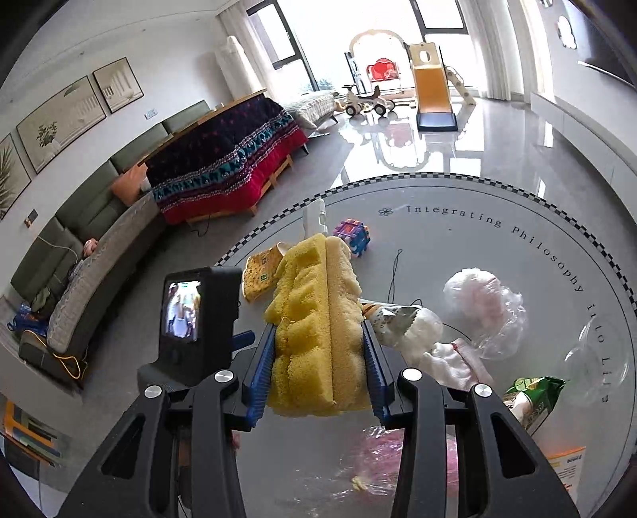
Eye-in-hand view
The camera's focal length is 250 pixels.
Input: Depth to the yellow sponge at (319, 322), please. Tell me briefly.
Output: The yellow sponge at (319, 322) sits about 106 millimeters away.
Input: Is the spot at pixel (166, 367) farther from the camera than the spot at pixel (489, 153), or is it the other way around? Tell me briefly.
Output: I'd go with the spot at pixel (489, 153).
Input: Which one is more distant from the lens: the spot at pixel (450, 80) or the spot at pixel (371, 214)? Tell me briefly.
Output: The farther one is the spot at pixel (450, 80).
